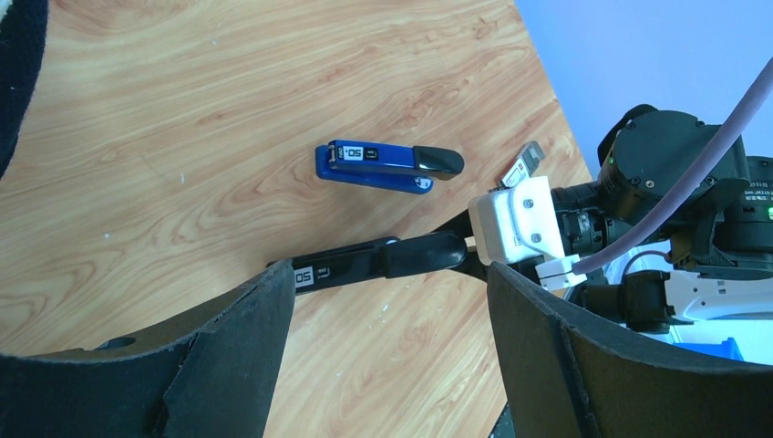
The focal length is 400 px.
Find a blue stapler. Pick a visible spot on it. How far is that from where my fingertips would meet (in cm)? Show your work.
Where the fingertips would meet: at (389, 268), depth ~ 14.9 cm
Blue stapler: at (374, 164), depth ~ 37.2 cm
Forward = object depth - fingertip depth = 37.2 - 14.9 = 22.3 cm
Right of the fingertips ~ -1.7 cm
Down from the fingertips ~ -7.2 cm
Total distance = sqrt(forward**2 + right**2 + down**2) = sqrt(22.3**2 + (-1.7)**2 + (-7.2)**2) = 23.5 cm
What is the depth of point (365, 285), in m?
0.391
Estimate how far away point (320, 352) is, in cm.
34.6
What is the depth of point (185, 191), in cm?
29.9
